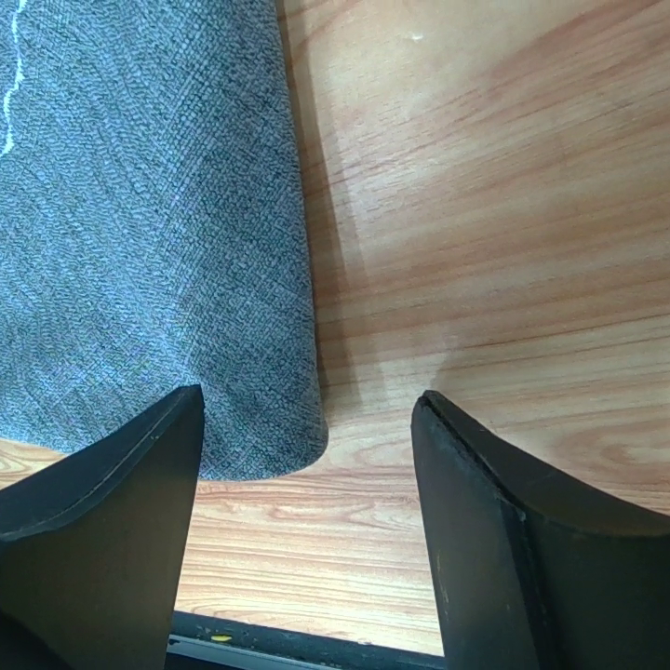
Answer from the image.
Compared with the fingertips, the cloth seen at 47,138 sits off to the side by 7.0 centimeters left.
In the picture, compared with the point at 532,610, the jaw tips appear higher.
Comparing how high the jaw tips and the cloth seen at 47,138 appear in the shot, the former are lower.
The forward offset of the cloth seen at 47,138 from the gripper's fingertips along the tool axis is 6.3 centimeters.
